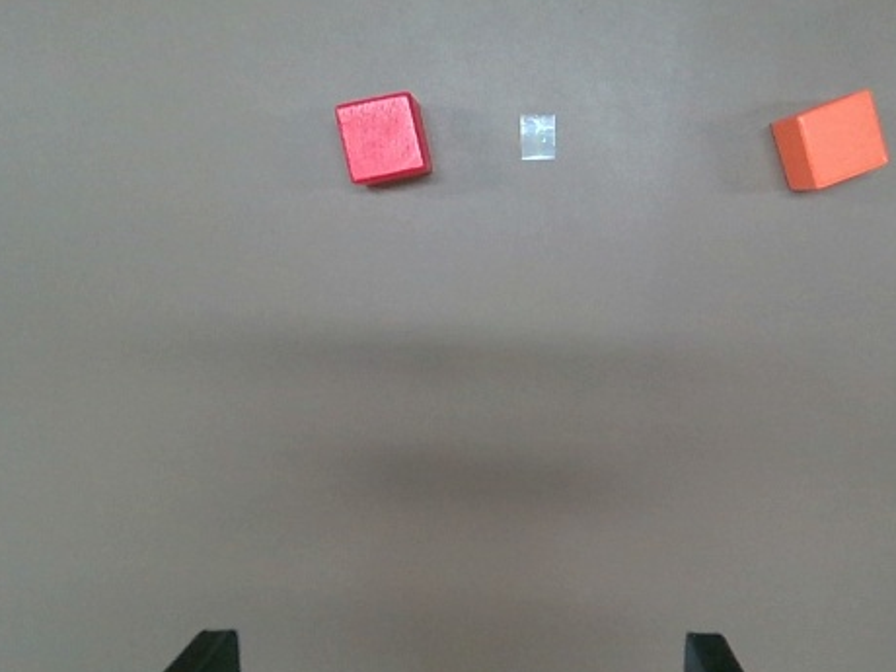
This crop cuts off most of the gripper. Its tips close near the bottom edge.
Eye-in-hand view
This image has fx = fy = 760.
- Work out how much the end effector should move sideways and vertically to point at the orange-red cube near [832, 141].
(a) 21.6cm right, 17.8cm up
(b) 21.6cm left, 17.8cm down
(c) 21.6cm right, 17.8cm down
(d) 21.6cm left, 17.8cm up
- a
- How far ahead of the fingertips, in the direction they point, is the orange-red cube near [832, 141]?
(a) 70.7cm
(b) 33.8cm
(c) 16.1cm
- b
